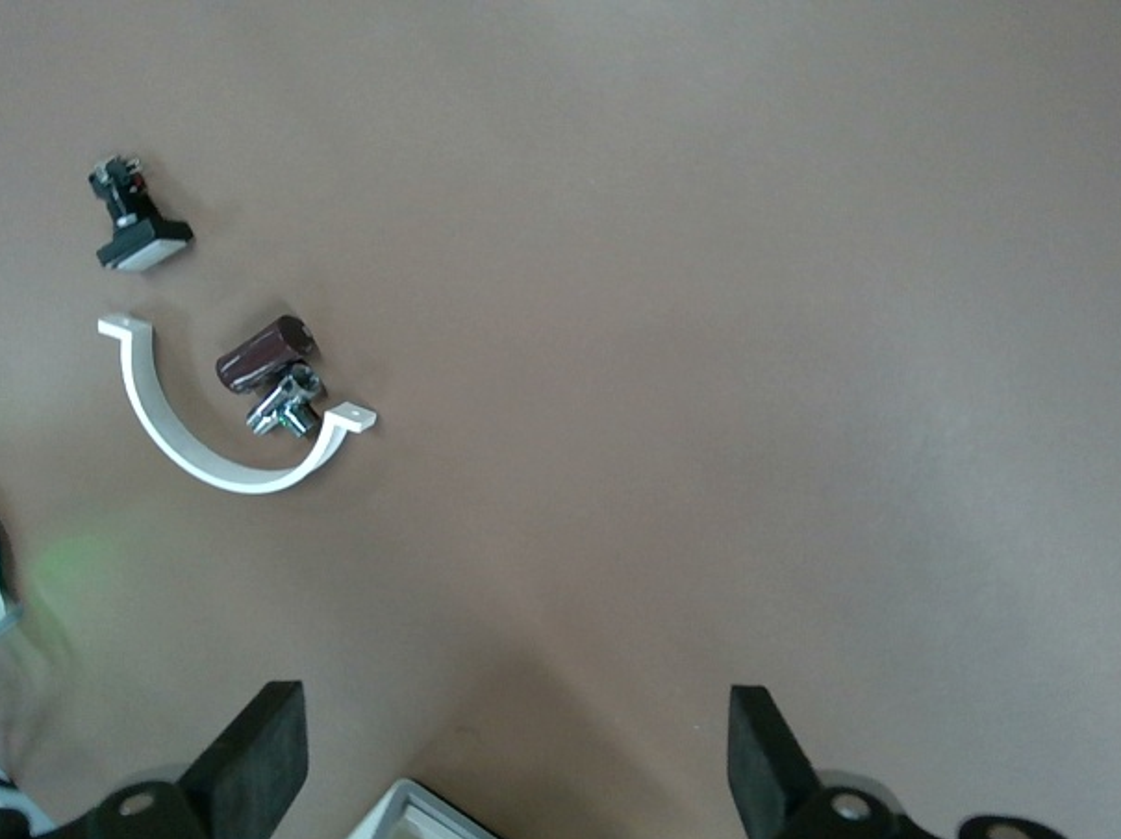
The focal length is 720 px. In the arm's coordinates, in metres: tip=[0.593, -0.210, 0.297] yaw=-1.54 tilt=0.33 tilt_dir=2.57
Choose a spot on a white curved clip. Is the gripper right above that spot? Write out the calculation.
White curved clip: pixel (343, 417)
Where the gripper would land: (635, 382)
Gap right in the picture ≈ -0.188 m
Gap up in the picture ≈ -0.023 m
Picture right, in the arm's axes = (cos(yaw), sin(yaw)) = (cos(-1.54), sin(-1.54)) = (0.031, -1.000)
Picture up, in the arm's axes = (-sin(yaw), cos(yaw)) = (1.000, 0.031)
Move = gap right × picture right + gap up × picture up = -0.188 × (0.031, -1.000) + (-0.023) × (1.000, 0.031) = (-0.029, 0.187) m
Target = tip + move = (0.593, -0.210) + (-0.029, 0.187) = (0.564, -0.023) m
Distance to move = √((-0.029)² + 0.187²) = 0.189 m
Lined up (within 0.02 m)? 0.189 ≥ 0.02, so no
